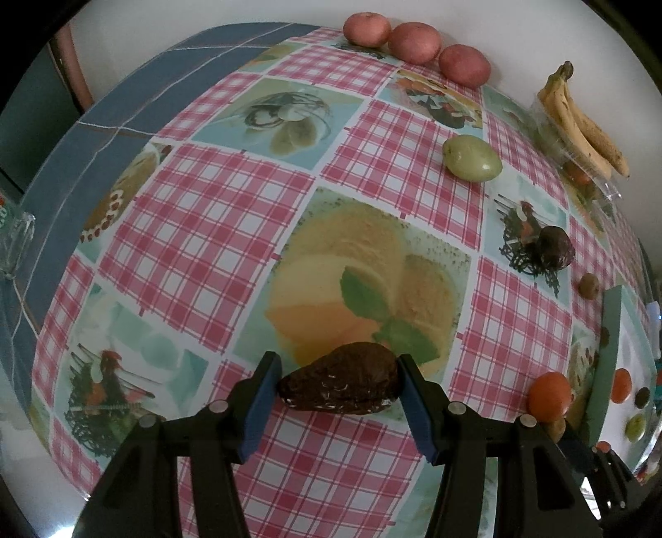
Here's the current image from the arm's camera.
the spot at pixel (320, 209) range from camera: 15 cm
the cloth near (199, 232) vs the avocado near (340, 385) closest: the avocado
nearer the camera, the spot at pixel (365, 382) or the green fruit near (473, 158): the spot at pixel (365, 382)
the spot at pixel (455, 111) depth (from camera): 21 cm
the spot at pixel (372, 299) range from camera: 14 cm
